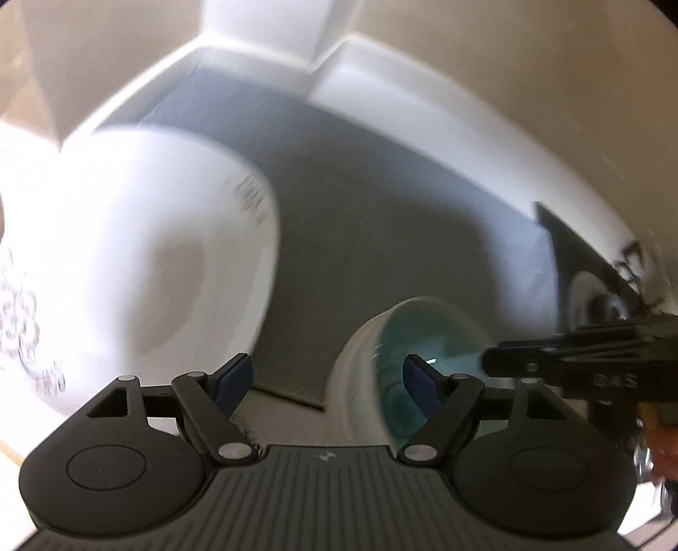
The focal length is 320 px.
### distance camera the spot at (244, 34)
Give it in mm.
293 mm.

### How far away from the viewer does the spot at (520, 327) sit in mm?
313 mm.

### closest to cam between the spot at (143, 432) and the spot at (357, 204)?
The spot at (143, 432).

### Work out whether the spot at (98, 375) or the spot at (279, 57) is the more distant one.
The spot at (279, 57).

